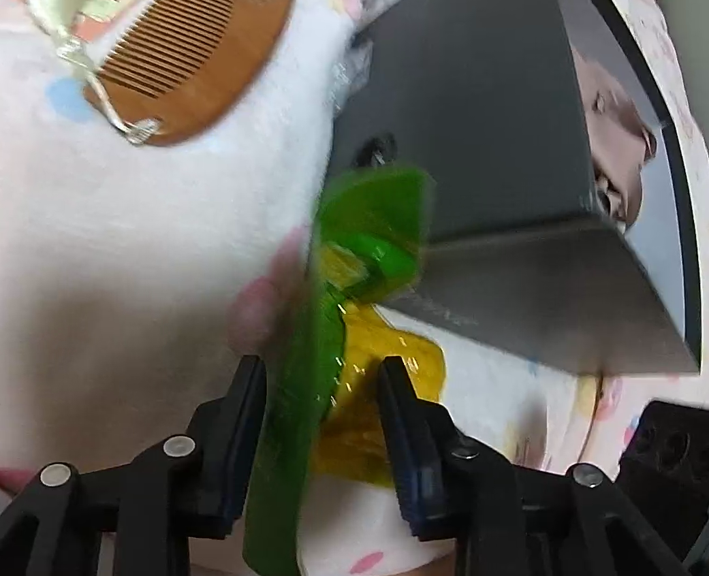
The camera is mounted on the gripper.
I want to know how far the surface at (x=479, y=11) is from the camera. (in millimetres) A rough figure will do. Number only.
114
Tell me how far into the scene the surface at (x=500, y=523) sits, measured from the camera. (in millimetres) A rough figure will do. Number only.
62
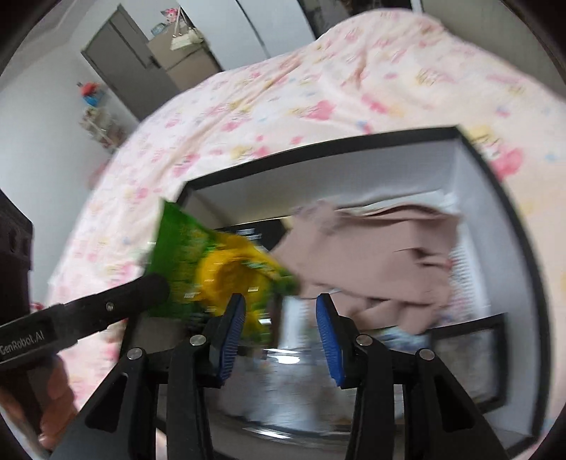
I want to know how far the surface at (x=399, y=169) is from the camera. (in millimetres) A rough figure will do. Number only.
173
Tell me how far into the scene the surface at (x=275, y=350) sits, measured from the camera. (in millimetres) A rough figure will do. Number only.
153
